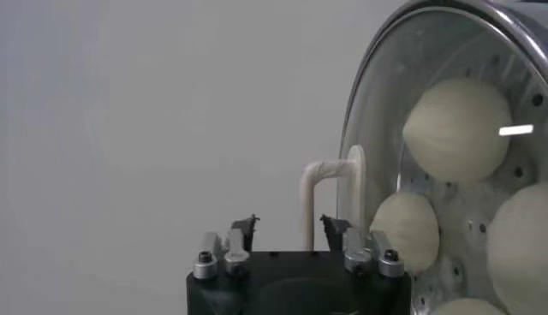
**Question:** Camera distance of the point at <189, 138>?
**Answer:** around 20.2 in

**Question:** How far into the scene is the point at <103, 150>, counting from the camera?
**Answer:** around 19.6 in

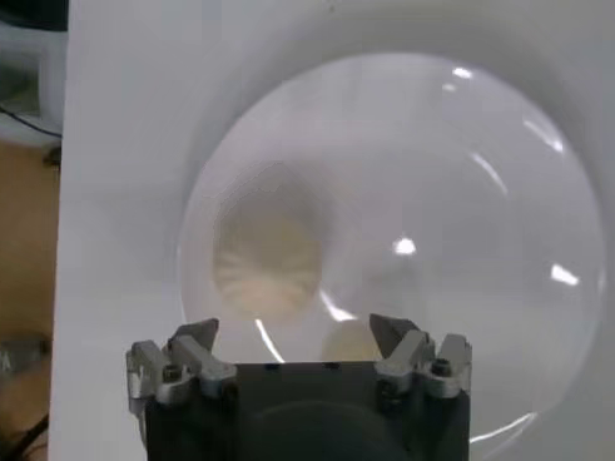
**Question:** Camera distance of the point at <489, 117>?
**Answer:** around 9.7 in

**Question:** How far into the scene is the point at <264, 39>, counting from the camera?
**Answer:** around 10.0 in

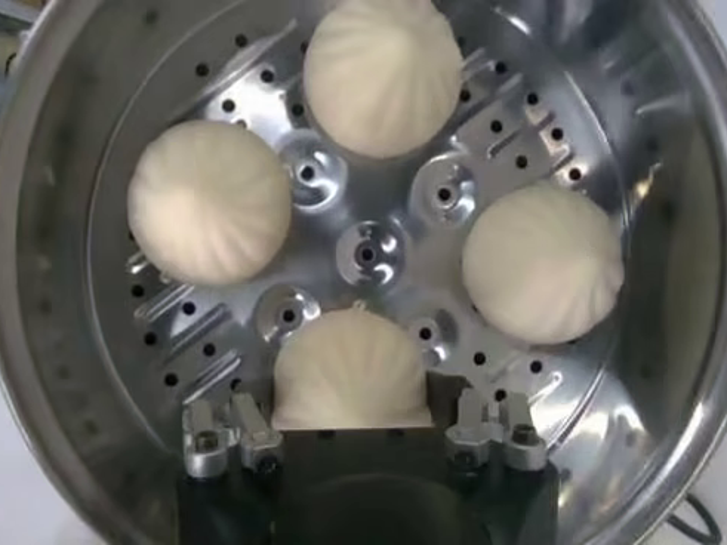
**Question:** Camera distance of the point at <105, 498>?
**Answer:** around 8.4 in

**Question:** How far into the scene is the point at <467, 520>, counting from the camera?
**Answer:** around 4.7 in

